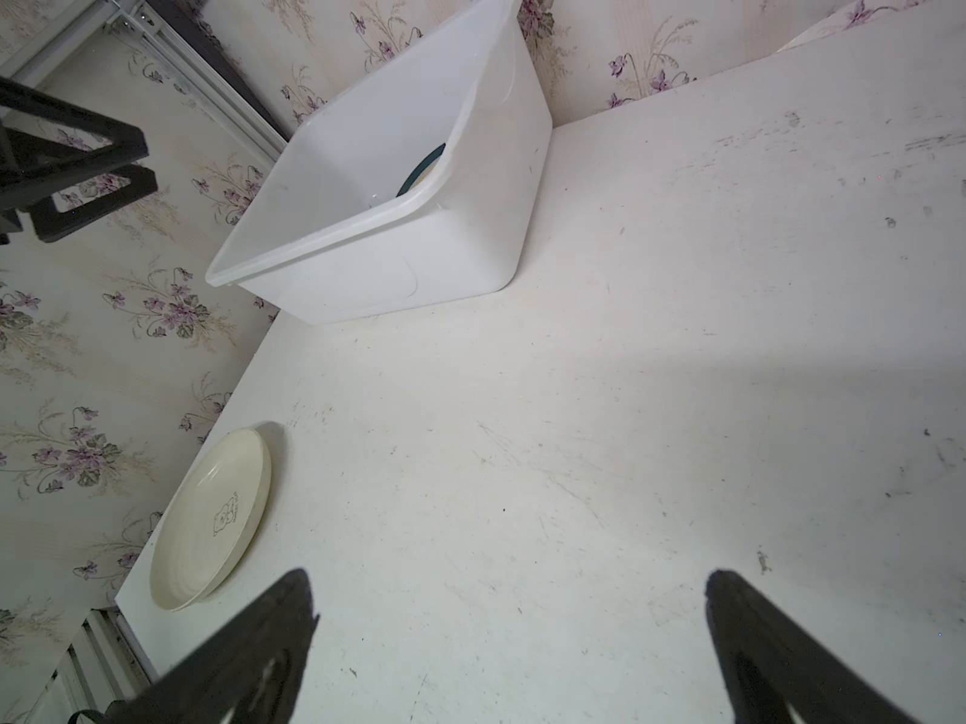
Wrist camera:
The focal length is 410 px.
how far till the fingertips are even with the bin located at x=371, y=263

34.9 centimetres along the approach axis.

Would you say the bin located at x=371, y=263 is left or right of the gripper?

Left!

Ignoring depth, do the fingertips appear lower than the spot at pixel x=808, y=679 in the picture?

No.

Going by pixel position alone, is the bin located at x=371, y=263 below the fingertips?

No.

